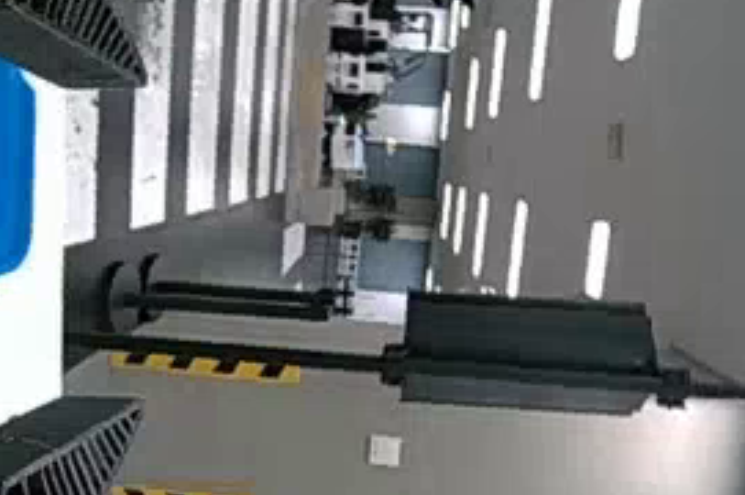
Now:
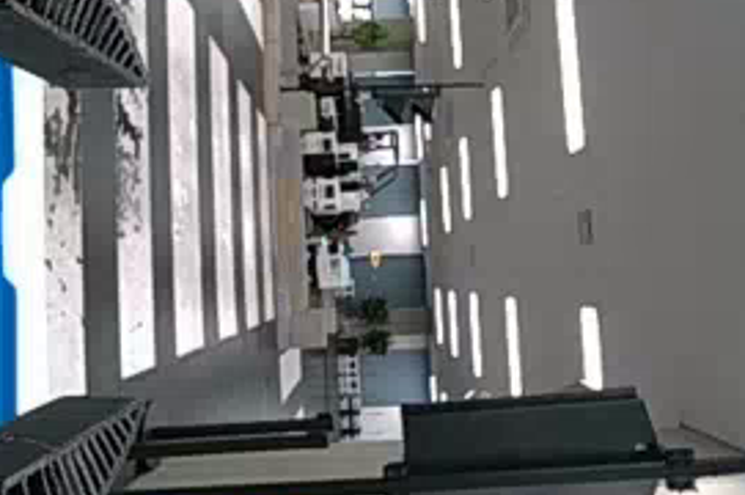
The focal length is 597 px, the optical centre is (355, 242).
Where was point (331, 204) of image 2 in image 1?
[354, 84]
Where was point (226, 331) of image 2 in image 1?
[236, 197]
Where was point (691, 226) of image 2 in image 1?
[730, 153]
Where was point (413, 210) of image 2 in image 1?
[436, 101]
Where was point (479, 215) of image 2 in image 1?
[504, 116]
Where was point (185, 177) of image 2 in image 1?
[209, 30]
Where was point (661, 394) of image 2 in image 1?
[662, 315]
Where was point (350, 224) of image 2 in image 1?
[370, 107]
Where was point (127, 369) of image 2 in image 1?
[137, 220]
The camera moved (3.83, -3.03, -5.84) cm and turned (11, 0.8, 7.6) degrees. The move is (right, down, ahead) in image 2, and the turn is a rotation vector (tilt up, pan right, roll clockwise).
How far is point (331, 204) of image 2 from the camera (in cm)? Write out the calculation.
Same point in image 1: (354, 84)
Lens distortion: small
Corrected for the turn = (354, 84) rotated by (-11, -0.8, -7.6) degrees = (333, 204)
Shift in x = 333 - 331 = 2 px, too small to triangulate
Depth by eye: about 1000.3 cm
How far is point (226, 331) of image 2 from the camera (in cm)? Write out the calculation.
Same point in image 1: (236, 197)
Lens distortion: small
Corrected for the turn = (236, 197) rotated by (-11, -0.8, -7.6) degrees = (229, 329)
Shift in x = 229 - 226 = 3 px, too small to triangulate
Depth by eye: about 447.1 cm
